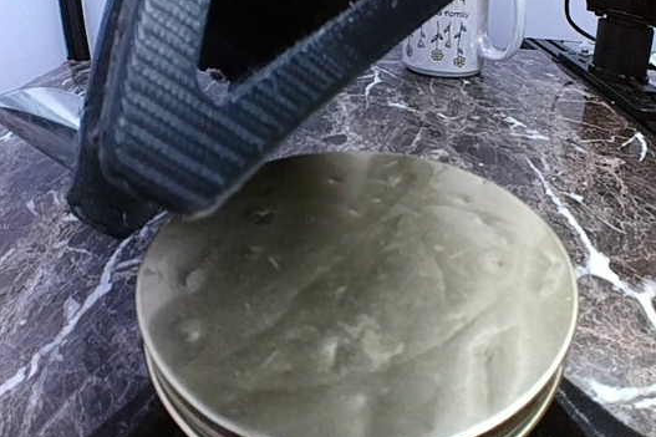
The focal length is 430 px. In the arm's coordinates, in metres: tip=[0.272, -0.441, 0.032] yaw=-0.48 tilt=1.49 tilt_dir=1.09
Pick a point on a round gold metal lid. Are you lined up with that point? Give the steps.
Round gold metal lid: pixel (372, 306)
Going straight down, the gripper lands at: (356, 393)
Error right in the picture ≈ 0.003 m
Error up in the picture ≈ -0.008 m, ignoring height (the point only appears above the landing spot because of the viewpoint)
Picture right, in the arm's axes = (cos(yaw), sin(yaw)) = (cos(-0.48), sin(-0.48)) = (0.887, -0.462)
Picture up, in the arm's axes = (-sin(yaw), cos(yaw)) = (0.462, 0.887)
Move = error right × picture right + error up × picture up = 0.003 × (0.887, -0.462) + (-0.008) × (0.462, 0.887) = (-0.001, -0.008) m
Target = tip + move = (0.272, -0.441) + (-0.001, -0.008) = (0.271, -0.449) m
Length of the move = √((-0.001)² + (-0.008)²) = 0.008 m
Lined up (within 0.02 m)? 0.008 < 0.02, so yes
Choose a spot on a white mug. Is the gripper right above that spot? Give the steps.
White mug: pixel (447, 46)
Going straight down, the gripper lands at: (356, 393)
Error right in the picture ≈ 0.091 m
Error up in the picture ≈ 0.329 m
Picture right, in the arm's axes = (cos(yaw), sin(yaw)) = (cos(-0.48), sin(-0.48)) = (0.887, -0.462)
Picture up, in the arm's axes = (-sin(yaw), cos(yaw)) = (0.462, 0.887)
Move = error right × picture right + error up × picture up = 0.091 × (0.887, -0.462) + 0.329 × (0.462, 0.887) = (0.233, 0.250) m
Target = tip + move = (0.272, -0.441) + (0.233, 0.250) = (0.505, -0.191) m
Length of the move = √(0.233² + 0.250²) = 0.342 m
Lined up (within 0.02 m)? 0.342 ≥ 0.02, so no
